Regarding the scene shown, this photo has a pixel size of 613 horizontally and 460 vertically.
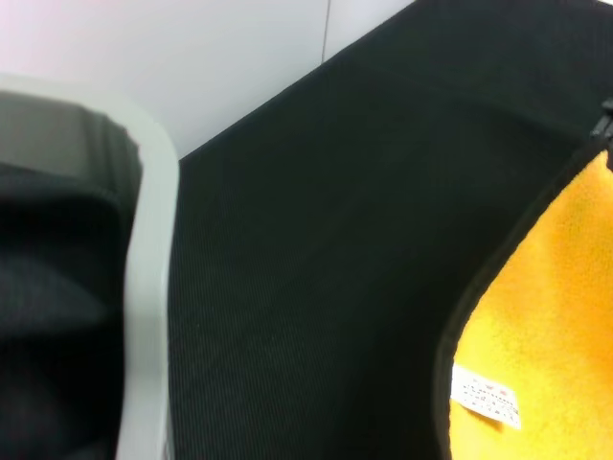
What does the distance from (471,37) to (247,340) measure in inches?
17.92

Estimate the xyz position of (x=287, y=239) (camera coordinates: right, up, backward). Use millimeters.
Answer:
(-8, -5, -400)

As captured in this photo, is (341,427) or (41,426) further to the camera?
(341,427)

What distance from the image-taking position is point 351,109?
51.8cm

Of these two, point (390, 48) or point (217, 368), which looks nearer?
point (217, 368)

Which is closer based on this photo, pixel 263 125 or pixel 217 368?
pixel 217 368

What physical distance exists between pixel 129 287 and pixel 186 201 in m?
0.292

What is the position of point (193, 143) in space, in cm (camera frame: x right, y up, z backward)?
(-8.4, 7.0, -46.1)

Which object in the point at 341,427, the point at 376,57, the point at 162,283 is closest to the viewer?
the point at 162,283

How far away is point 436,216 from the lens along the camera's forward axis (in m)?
0.428

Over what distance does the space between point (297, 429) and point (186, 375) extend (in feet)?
0.223

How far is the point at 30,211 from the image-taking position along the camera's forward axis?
145 mm

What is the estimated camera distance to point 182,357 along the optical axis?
1.079ft

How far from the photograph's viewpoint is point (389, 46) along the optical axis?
0.604m

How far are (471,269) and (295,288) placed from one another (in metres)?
0.121

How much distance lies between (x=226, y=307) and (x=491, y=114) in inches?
12.50

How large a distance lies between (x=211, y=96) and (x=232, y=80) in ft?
0.082

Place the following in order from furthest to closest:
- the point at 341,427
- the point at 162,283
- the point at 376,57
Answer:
the point at 376,57
the point at 341,427
the point at 162,283

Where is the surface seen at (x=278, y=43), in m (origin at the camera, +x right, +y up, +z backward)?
(-0.018, 0.159, -0.493)

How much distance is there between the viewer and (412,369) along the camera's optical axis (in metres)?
0.335

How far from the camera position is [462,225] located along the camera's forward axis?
0.423 meters

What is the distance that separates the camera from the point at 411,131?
502mm

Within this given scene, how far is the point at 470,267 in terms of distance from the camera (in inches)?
15.54
